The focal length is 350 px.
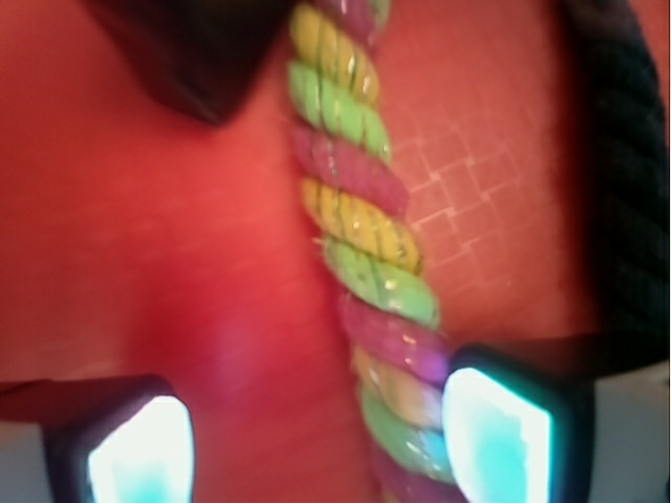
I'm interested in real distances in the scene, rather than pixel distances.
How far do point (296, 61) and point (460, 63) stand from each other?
3.8 cm

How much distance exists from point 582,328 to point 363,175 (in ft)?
0.216

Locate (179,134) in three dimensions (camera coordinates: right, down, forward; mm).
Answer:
(-32, -28, 77)

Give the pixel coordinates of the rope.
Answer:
(362, 236)

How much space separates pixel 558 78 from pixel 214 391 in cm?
11.1

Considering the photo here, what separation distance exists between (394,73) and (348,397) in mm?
76

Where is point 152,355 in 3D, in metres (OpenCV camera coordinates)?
(-0.039, 0.023, 0.080)

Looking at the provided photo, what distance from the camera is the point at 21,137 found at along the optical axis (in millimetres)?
77

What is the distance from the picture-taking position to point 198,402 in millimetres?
80

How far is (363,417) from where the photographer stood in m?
0.081

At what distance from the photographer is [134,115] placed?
7.7cm

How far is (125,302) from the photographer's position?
0.259ft

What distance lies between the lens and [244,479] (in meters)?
0.081

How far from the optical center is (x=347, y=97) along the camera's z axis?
72mm

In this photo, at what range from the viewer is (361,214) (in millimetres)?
72
